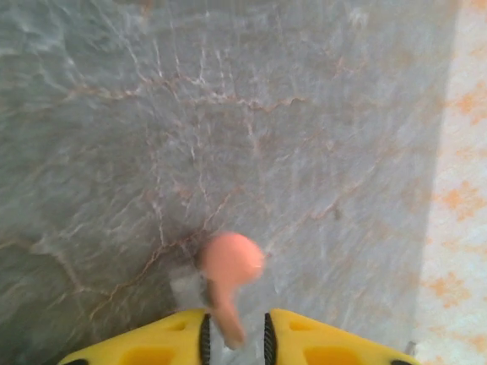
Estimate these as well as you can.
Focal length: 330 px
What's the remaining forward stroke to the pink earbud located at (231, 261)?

1.1 centimetres

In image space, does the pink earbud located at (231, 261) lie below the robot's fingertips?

no

